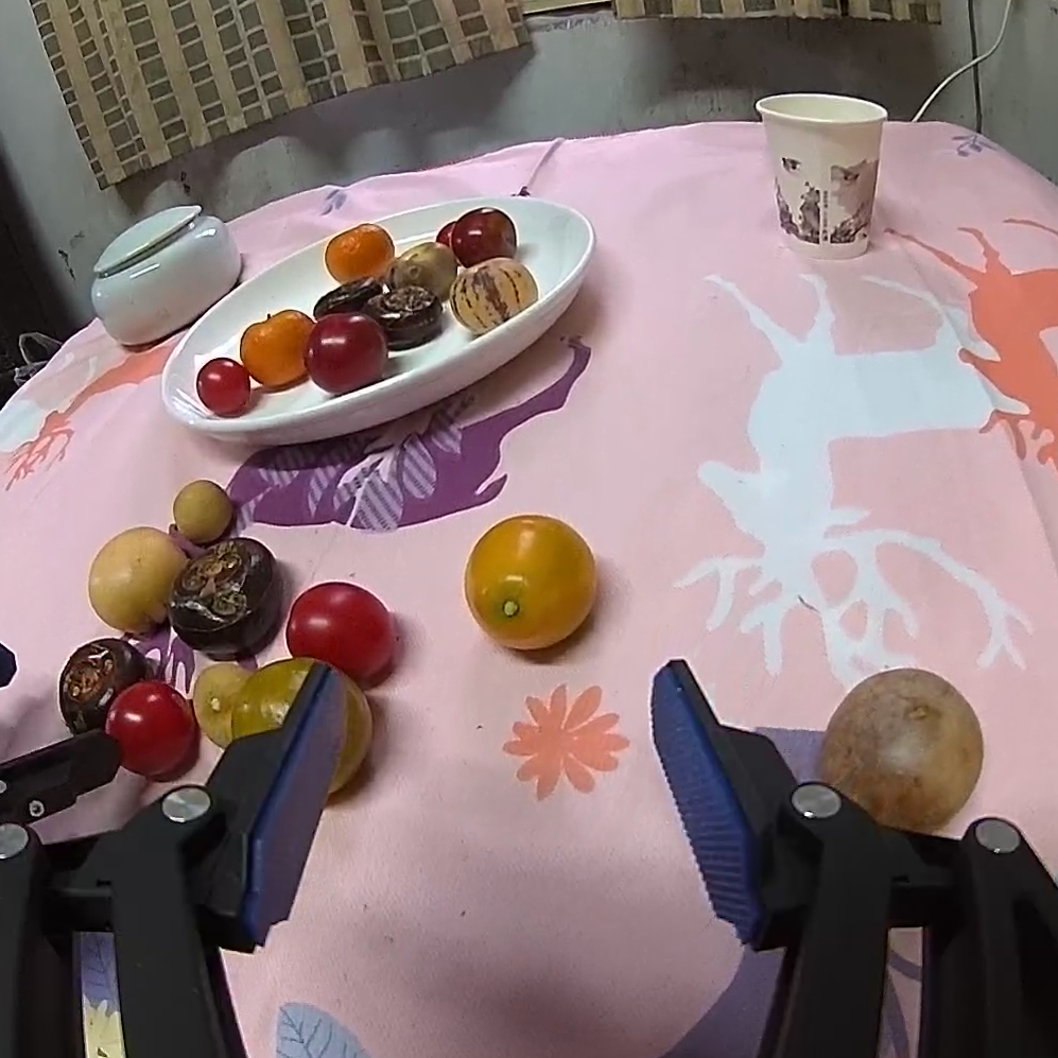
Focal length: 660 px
[request] In camera depth, does carrying the brown fruit at 901,747 to the orange tomato at 530,579 take it farther from the lens or closer to the lens?
[reply] Farther
[request] The brown fruit at 901,747: which way does the orange tomato at 530,579 have to move to get there, right or left?
[reply] Right
[request] Does the orange tomato at 530,579 measure more than 2.3 centimetres in width? Yes or no?
[reply] Yes
[request] The brown fruit at 901,747 doesn't move. Which direction in the frame, up or down, does the orange tomato at 530,579 have to travel to reach it?
[reply] Down
